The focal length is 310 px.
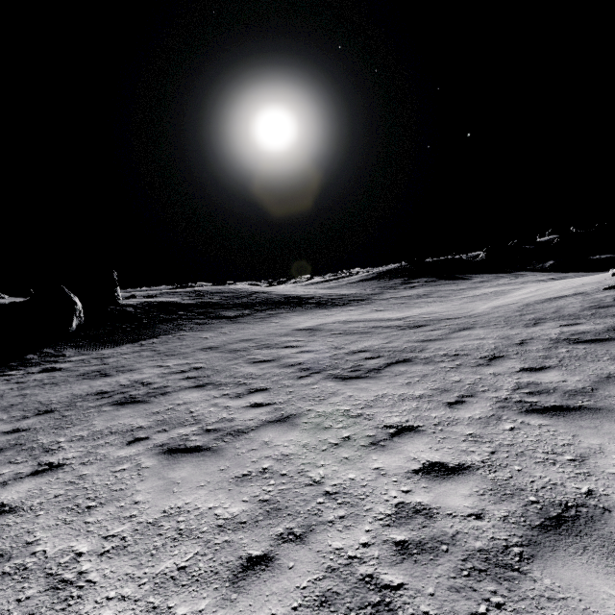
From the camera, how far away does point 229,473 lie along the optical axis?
4.23m

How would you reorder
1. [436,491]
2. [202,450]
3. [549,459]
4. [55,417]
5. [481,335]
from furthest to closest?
1. [481,335]
2. [55,417]
3. [202,450]
4. [549,459]
5. [436,491]

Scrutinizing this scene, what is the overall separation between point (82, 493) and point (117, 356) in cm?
1176

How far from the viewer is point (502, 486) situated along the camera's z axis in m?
3.23

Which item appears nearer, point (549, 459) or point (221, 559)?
point (221, 559)

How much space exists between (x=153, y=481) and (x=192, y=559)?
5.84 feet

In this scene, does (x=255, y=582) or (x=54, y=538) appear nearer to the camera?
(x=255, y=582)

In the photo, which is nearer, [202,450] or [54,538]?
[54,538]

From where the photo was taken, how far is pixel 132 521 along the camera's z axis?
351 centimetres

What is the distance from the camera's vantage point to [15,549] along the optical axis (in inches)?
130

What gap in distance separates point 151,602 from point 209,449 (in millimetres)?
2562

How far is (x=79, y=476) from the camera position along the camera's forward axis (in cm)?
472

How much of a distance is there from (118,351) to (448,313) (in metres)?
16.7

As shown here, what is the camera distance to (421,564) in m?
2.49

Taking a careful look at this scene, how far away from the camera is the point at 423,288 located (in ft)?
92.7

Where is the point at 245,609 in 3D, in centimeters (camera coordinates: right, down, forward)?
(-47, 228, 232)

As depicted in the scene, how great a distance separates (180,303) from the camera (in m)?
26.6

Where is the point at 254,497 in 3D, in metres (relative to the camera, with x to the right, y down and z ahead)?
(-0.63, 2.25, 3.64)

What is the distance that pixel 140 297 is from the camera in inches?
1192

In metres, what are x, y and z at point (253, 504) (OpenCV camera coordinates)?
(-0.62, 2.25, 3.50)

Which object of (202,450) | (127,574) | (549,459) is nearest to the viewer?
(127,574)

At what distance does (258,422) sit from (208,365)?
5.93m

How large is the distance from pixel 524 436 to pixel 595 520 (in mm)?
1468
